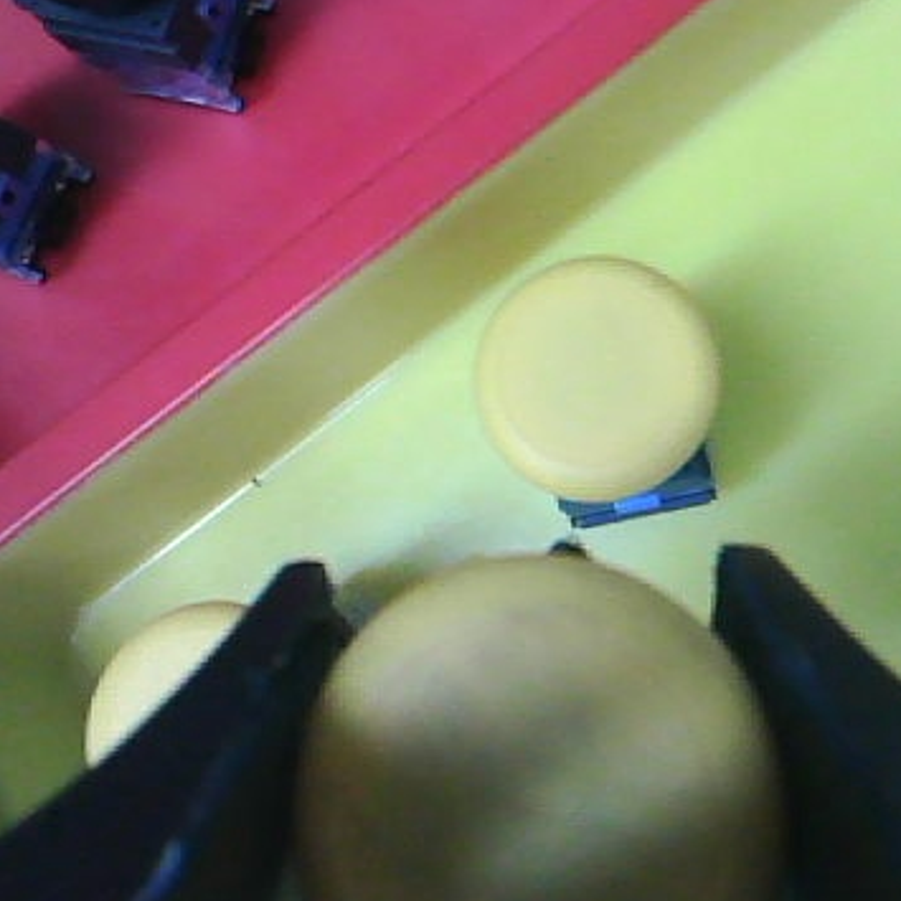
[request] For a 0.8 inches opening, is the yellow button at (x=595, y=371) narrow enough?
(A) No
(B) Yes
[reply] A
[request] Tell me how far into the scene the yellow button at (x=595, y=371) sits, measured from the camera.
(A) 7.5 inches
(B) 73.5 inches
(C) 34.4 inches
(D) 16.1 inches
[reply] A
